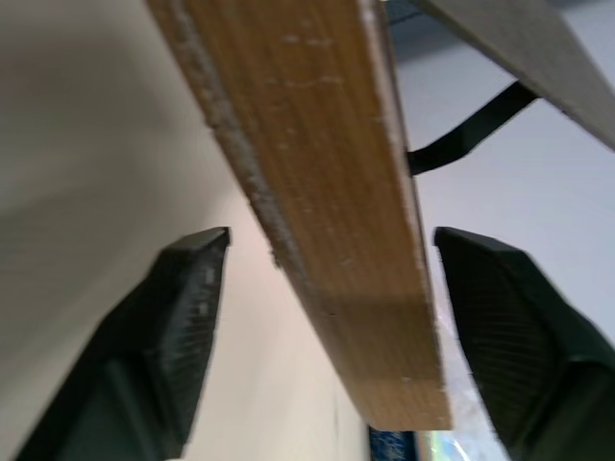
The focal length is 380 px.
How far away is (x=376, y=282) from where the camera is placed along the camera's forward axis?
7.9cm

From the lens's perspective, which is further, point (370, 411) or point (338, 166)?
point (370, 411)

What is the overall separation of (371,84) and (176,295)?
0.048m

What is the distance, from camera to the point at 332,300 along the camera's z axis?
0.085 metres

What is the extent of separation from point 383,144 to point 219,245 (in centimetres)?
4.9

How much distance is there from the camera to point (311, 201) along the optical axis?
7.2 cm

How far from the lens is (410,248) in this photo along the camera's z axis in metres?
0.072

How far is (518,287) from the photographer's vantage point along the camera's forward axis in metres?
0.067

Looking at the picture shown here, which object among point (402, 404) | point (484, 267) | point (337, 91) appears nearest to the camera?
point (337, 91)

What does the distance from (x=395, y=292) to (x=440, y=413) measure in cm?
6.1

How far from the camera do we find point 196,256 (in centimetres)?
7.8

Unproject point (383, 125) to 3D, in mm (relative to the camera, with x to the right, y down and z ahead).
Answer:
(13, -17, 62)

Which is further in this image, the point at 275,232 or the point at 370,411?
the point at 370,411

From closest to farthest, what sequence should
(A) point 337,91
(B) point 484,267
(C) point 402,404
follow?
(A) point 337,91, (B) point 484,267, (C) point 402,404

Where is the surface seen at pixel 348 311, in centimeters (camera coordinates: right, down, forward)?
(1.0, 1.8, 8.6)

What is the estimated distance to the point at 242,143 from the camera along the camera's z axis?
6.7 cm

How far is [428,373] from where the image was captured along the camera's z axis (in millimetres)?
99

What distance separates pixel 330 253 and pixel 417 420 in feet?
0.245

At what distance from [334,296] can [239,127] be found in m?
0.042

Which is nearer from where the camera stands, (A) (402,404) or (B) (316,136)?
(B) (316,136)

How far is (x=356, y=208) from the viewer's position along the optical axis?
71mm

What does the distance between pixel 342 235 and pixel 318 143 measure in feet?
0.064

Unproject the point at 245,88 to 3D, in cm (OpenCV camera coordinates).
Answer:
(-0.9, -2.3, 6.1)
